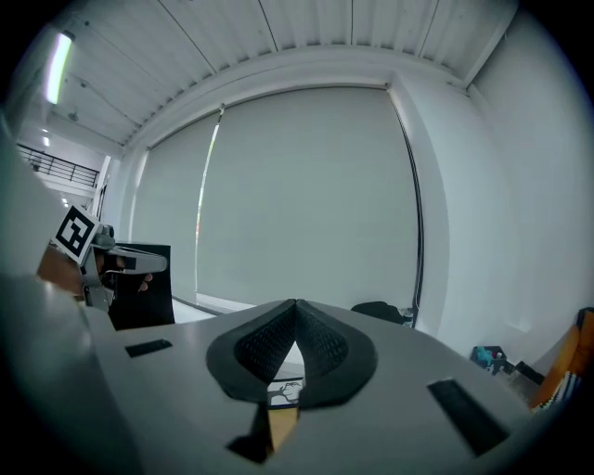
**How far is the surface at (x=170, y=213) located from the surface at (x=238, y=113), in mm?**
Roughly 1226 millimeters

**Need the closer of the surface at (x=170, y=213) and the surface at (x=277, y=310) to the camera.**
The surface at (x=277, y=310)

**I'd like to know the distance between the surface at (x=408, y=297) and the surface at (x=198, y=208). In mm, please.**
Roughly 1773 millimeters

